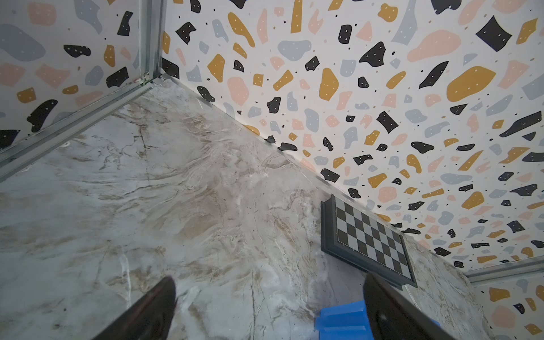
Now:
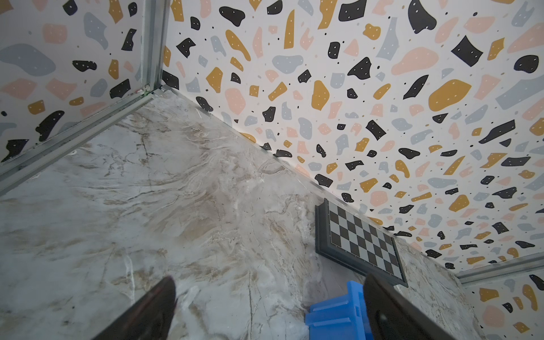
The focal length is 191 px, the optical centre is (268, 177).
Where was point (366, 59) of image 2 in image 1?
[380, 43]
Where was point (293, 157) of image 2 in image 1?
[298, 151]
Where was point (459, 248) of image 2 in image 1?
[470, 247]
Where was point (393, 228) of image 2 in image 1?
[401, 225]
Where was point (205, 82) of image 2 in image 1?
[206, 71]
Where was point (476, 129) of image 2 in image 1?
[497, 121]
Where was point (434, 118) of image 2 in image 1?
[452, 109]
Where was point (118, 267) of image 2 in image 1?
[114, 266]
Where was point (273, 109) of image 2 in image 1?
[278, 99]
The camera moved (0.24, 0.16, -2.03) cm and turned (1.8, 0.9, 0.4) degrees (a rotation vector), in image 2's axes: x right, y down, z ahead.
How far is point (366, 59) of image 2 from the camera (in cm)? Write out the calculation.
Match in image 1: (380, 43)
Lens distortion: small, but non-square pixels can throw off triangulation
Estimated depth: about 37.2 cm
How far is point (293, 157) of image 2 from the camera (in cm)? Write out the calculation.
Match in image 1: (298, 151)
Lens distortion: small
Corrected for the turn = (298, 151) rotated by (-1.8, -0.9, -0.4) degrees = (295, 157)
Parallax in x = 295 - 293 = 2 px, too small to triangulate
Estimated depth: about 55.6 cm
